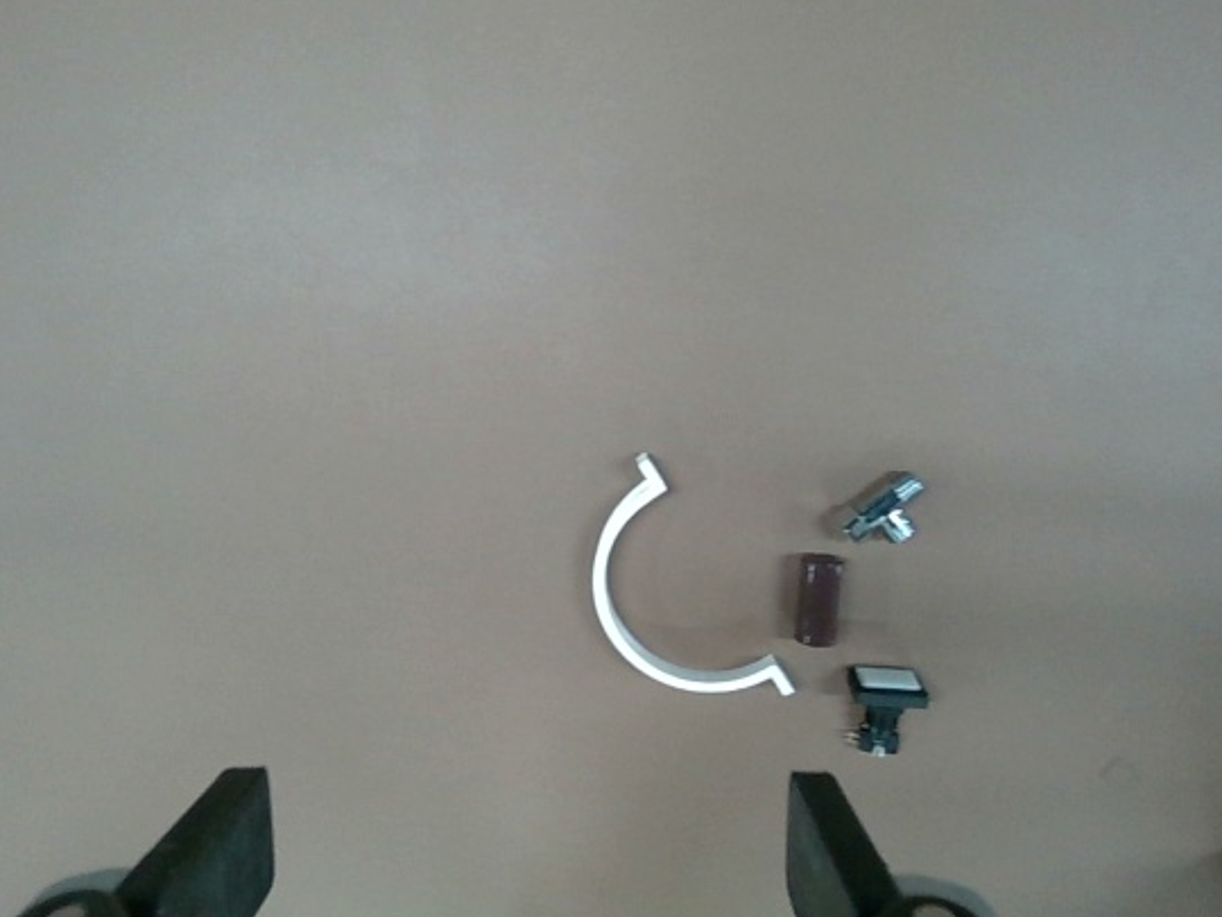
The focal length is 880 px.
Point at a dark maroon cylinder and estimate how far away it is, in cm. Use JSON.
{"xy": [820, 571], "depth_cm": 60.3}
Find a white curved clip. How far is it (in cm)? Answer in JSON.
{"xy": [766, 671], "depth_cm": 62.1}
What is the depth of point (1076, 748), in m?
0.636
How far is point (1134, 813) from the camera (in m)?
0.641
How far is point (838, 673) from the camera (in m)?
0.640
